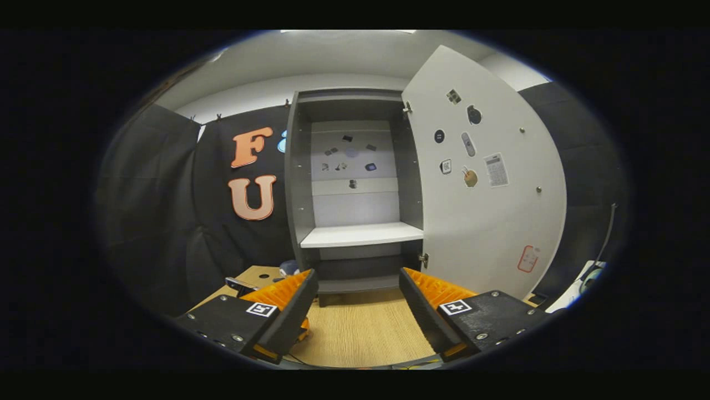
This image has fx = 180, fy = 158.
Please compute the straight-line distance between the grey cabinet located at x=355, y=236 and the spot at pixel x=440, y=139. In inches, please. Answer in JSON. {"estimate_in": 16.0}
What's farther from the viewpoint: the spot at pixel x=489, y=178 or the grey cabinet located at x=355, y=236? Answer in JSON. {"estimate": "grey cabinet located at x=355, y=236"}
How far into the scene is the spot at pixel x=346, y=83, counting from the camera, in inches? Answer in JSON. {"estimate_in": 52.7}
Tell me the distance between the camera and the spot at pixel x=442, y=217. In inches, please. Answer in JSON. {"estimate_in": 15.4}
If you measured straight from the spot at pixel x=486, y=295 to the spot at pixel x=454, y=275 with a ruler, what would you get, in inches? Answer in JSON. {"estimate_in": 13.2}
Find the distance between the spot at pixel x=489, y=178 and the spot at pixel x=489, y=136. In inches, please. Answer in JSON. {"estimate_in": 3.1}
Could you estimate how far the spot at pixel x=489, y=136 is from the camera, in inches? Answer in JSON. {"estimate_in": 7.9}
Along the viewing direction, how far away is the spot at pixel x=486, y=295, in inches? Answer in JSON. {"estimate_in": 2.6}
